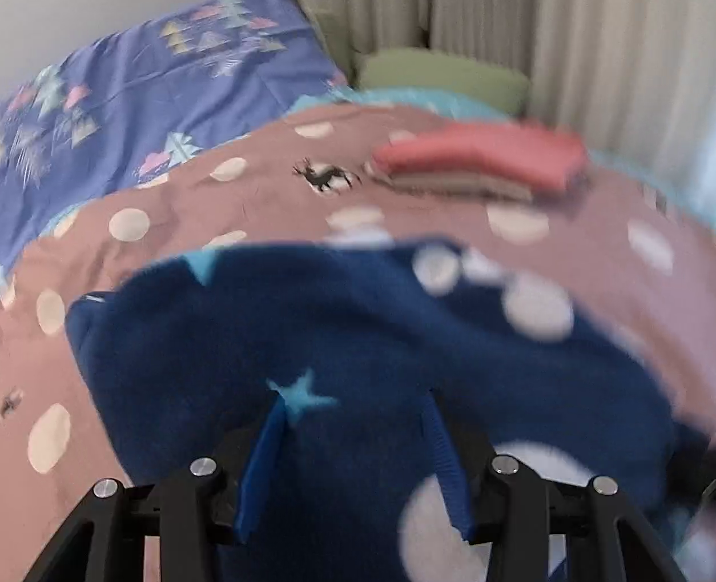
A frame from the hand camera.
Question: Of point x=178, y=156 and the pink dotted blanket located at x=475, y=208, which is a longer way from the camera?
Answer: point x=178, y=156

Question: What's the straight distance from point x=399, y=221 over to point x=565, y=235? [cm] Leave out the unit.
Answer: 17.9

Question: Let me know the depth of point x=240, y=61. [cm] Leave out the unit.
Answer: 81.7

